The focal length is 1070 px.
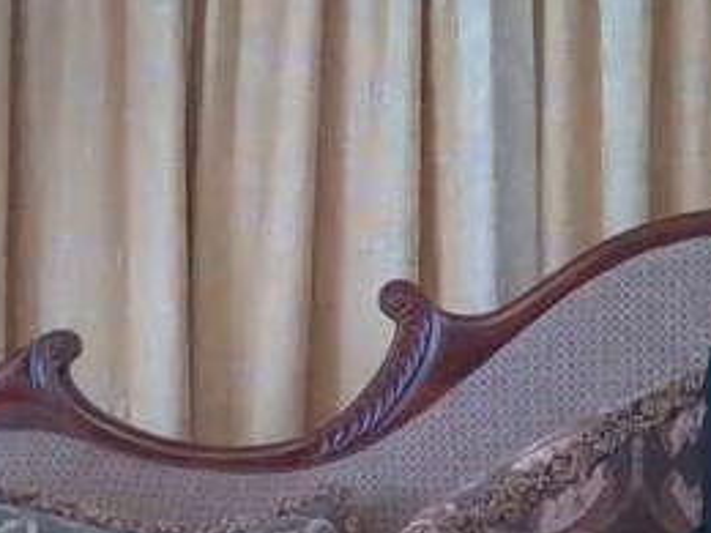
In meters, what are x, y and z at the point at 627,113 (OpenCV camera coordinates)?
(0.539, -0.301, 2.155)

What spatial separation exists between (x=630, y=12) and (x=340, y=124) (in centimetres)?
61.4

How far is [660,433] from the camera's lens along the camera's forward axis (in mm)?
1345

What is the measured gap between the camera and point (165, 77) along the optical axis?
2.231 meters

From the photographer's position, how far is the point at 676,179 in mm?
2167

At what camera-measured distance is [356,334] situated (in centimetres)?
219.8

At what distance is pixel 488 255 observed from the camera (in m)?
2.114

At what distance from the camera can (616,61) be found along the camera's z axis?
7.094 ft

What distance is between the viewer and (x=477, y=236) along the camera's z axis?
2.125 metres

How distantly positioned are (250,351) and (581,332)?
0.849 m

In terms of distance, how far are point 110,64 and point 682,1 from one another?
117.0 cm

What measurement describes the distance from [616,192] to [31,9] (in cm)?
127.5

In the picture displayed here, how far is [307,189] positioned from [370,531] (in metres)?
0.909

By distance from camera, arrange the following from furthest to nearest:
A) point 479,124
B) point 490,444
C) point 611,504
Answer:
point 479,124
point 490,444
point 611,504

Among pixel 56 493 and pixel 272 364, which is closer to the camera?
pixel 56 493

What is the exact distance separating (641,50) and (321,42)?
2.095ft

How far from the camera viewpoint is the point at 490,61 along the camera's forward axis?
2.141 metres

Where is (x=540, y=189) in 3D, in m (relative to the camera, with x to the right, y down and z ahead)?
(0.370, -0.151, 2.175)

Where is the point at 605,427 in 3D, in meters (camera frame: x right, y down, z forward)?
(0.324, 0.210, 1.379)

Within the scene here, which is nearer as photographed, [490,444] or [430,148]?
[490,444]

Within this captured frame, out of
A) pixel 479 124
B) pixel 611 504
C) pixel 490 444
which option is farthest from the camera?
pixel 479 124

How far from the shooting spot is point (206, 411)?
2243 millimetres
